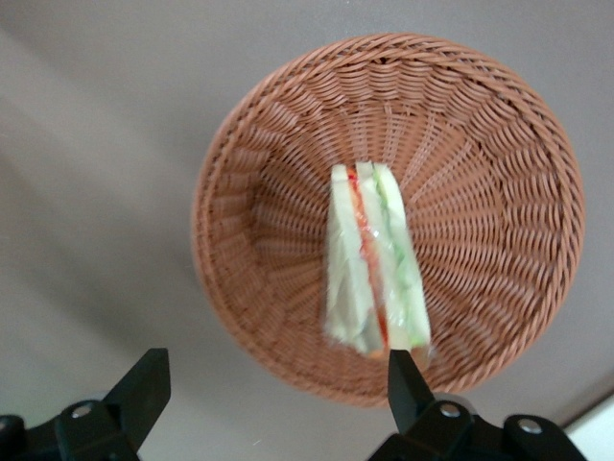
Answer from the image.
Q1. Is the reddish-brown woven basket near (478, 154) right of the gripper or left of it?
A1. right

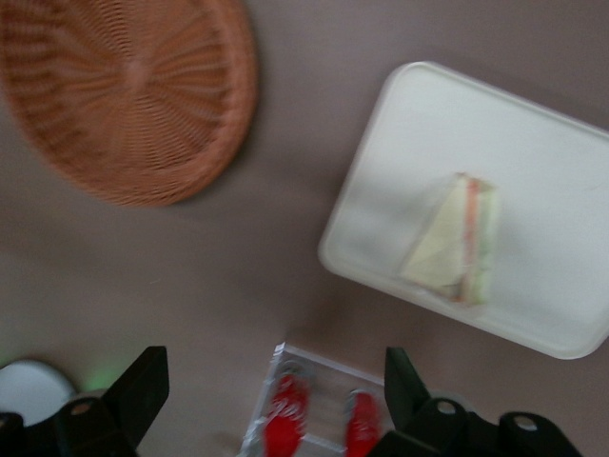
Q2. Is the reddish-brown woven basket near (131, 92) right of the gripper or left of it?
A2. left

